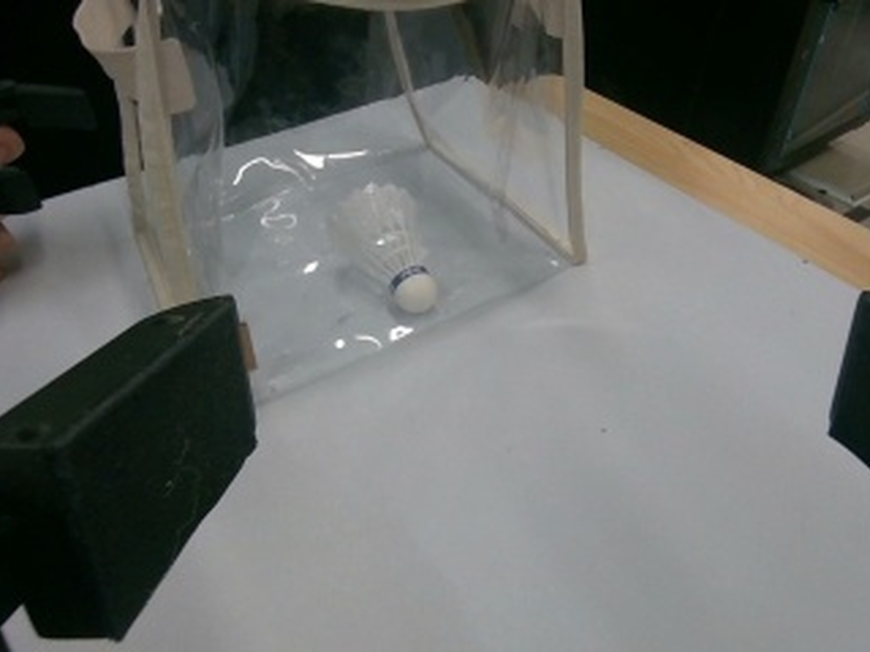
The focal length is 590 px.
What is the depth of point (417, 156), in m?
0.507
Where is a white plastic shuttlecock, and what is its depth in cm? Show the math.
Location: (373, 232)
Endpoints: (365, 189), (395, 302)
Size in the image = √((395 − 365)² + (302 − 189)²) = 117 px
Actual size ≈ 7.4 cm
Depth = focal length × actual size / size in the image = 590 × 7.4 / 117 = 37.3 cm
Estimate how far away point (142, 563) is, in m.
0.064
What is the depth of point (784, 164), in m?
1.682
